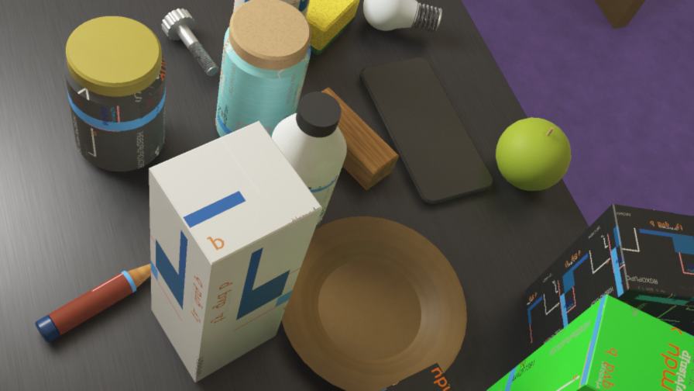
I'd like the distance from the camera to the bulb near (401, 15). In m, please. 0.742
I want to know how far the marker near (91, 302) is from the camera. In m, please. 0.548
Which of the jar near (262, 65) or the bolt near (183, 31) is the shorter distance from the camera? jar
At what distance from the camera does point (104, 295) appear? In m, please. 0.553
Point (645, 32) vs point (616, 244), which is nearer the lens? point (616, 244)
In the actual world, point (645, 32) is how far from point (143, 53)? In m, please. 2.098
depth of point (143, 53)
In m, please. 0.549
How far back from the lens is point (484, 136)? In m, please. 0.728
